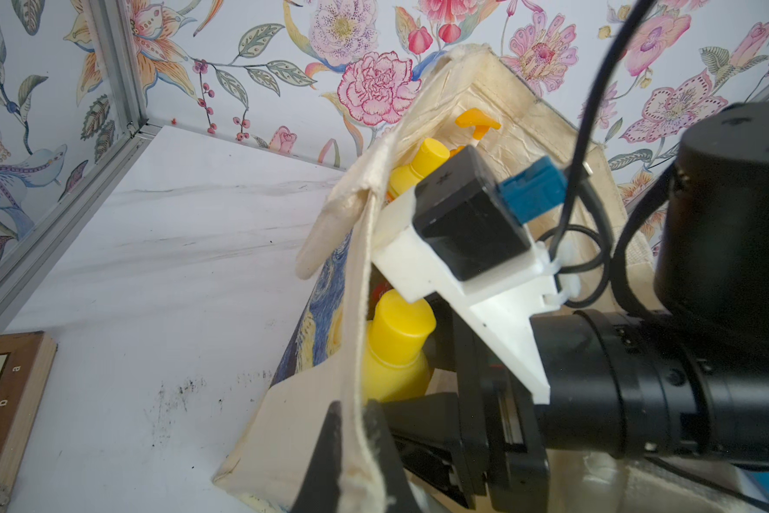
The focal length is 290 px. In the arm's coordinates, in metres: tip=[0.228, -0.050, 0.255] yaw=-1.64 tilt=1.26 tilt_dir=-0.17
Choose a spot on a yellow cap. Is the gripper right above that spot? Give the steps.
Yellow cap: pixel (402, 327)
Where the gripper would land: (272, 507)
Error right in the image ≈ 0.021 m
Error up in the image ≈ 0.036 m
Image right, in the arm's axes = (cos(yaw), sin(yaw)) = (cos(-1.64), sin(-1.64)) = (-0.069, -0.998)
Image up, in the arm's axes = (-sin(yaw), cos(yaw)) = (0.998, -0.069)
Move = error right · image right + error up · image up = 0.021 · (-0.069, -0.998) + 0.036 · (0.998, -0.069) = (0.034, -0.023) m
Target = tip + move = (0.228, -0.050) + (0.034, -0.023) = (0.262, -0.073) m
Length of the move = √(0.034² + (-0.023)²) = 0.041 m
Lined up (within 0.02 m)? 0.041 ≥ 0.02, so no
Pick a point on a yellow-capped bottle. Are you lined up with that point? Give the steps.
Yellow-capped bottle: pixel (396, 369)
Where the gripper would land: (272, 507)
Error right in the image ≈ 0.026 m
Error up in the image ≈ 0.028 m
Image right, in the arm's axes = (cos(yaw), sin(yaw)) = (cos(-1.64), sin(-1.64)) = (-0.069, -0.998)
Image up, in the arm's axes = (-sin(yaw), cos(yaw)) = (0.998, -0.069)
Move = error right · image right + error up · image up = 0.026 · (-0.069, -0.998) + 0.028 · (0.998, -0.069) = (0.026, -0.028) m
Target = tip + move = (0.228, -0.050) + (0.026, -0.028) = (0.254, -0.078) m
Length of the move = √(0.026² + (-0.028)²) = 0.038 m
Lined up (within 0.02 m)? 0.038 ≥ 0.02, so no
